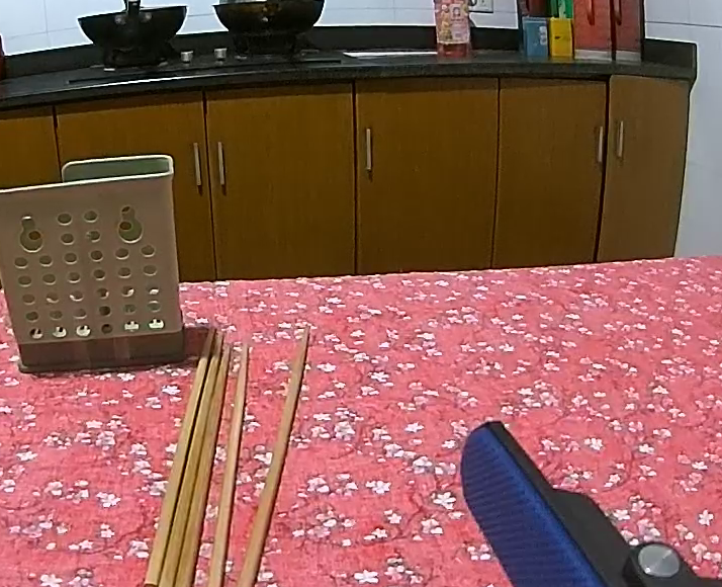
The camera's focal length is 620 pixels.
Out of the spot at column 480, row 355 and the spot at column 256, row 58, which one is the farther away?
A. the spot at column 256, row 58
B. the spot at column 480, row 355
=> A
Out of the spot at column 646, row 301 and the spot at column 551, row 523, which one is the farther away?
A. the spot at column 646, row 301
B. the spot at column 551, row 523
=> A
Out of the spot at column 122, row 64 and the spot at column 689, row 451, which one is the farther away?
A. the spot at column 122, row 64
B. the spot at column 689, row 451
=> A
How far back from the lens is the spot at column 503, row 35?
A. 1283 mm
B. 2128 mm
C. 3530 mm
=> B
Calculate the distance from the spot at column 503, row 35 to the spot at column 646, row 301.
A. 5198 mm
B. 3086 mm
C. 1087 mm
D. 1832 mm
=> D
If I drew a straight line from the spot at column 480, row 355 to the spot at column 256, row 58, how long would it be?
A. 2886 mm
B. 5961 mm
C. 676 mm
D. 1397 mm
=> D
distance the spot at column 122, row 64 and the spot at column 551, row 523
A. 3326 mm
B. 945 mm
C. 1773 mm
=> C
